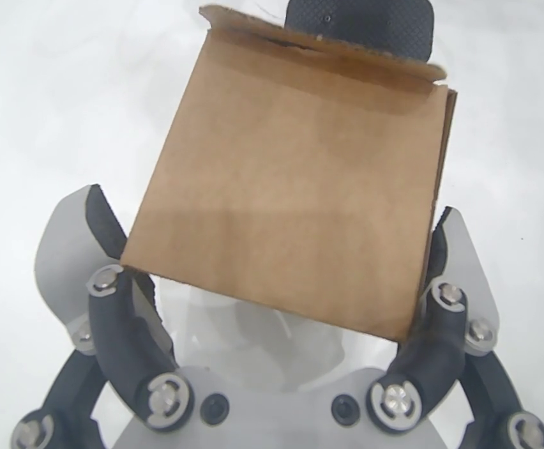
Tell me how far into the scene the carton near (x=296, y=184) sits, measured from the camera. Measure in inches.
about 3.6 inches
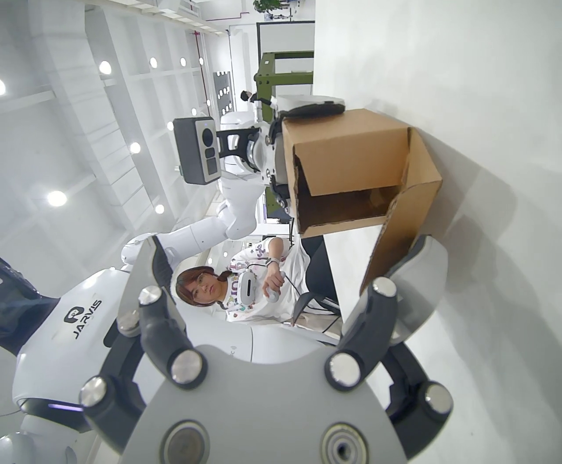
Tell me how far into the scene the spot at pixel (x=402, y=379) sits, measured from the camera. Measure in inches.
about 2.8 inches
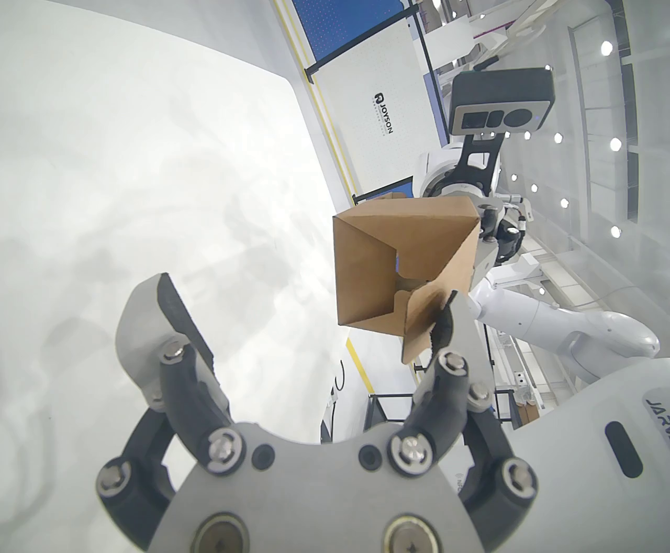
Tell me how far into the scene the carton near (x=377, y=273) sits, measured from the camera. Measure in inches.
about 6.4 inches
